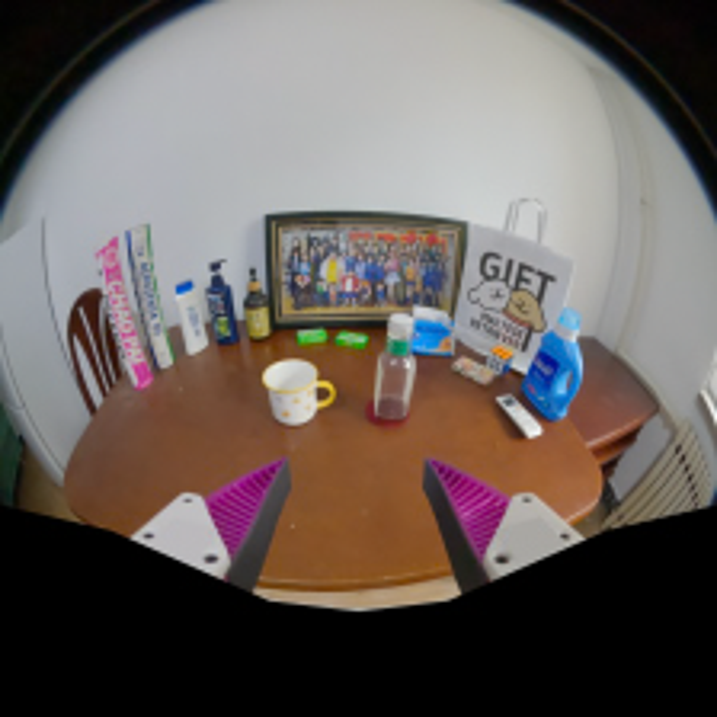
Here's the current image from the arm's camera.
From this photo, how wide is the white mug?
About 12.1 cm

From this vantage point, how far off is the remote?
About 51.4 cm

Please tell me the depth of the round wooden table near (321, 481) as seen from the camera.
About 40.4 cm

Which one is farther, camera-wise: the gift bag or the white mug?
The gift bag

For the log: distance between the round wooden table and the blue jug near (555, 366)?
About 52.0 cm

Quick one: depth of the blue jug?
About 49.6 cm

